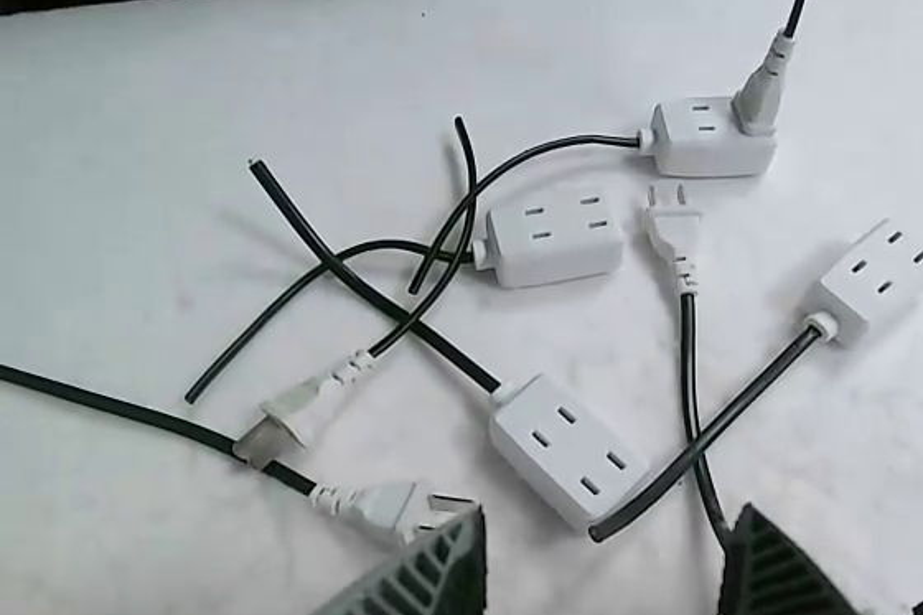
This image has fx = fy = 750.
In the real scene, the end socket at (874,279) and the long socket at (551,236) are separated by 10.5 centimetres, point to point.
The distance between the lens and the worktop is 26.7 centimetres.
The camera sees the end socket at (874,279) at a depth of 24.2 centimetres.
Width-wise, the end socket at (874,279) comes in at 2.5 centimetres.
The grey plug has a depth from the camera of 25.9 centimetres.
